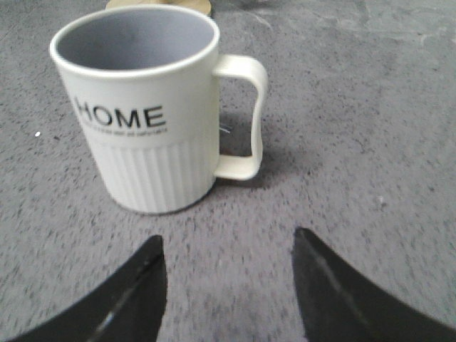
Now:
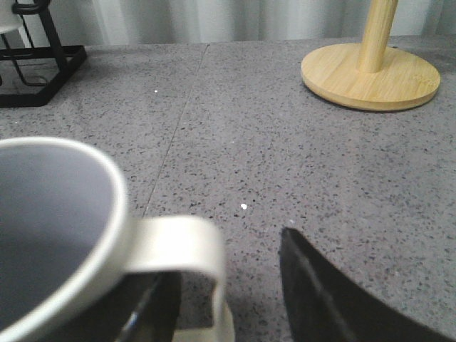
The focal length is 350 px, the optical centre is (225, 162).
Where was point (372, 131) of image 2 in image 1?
hidden
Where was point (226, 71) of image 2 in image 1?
[57, 9]
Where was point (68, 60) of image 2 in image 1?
out of view
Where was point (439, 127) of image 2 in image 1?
hidden
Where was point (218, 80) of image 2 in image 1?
[45, 16]
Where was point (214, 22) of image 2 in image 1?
out of view
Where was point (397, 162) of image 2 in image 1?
hidden
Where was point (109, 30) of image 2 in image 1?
out of view
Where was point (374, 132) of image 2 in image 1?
hidden
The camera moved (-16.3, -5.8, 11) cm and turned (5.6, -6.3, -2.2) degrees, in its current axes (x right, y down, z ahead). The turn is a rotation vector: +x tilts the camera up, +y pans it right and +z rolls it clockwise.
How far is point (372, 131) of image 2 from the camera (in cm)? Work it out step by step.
Match in image 1: hidden, so can't triangulate
Estimated depth ~ 28.3 cm
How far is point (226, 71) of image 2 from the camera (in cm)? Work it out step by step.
Match in image 1: (57, 9)
Lens distortion: small
Corrected for the turn = (57, 9) rotated by (-5.6, 6.3, 2.2) degrees = (112, 49)
Disparity in x = 112 - 226 = -114 px
Pixels from centre = 112 - 225 = -113 px
Depth = (focal length * move right - pixels from centre * move ahead) / disparity = (350 * (-16.3) - (-113) * 11) / (-114) = (-5705 - (-1243)) / (-114) = -4462 / (-114) = 39.1 cm
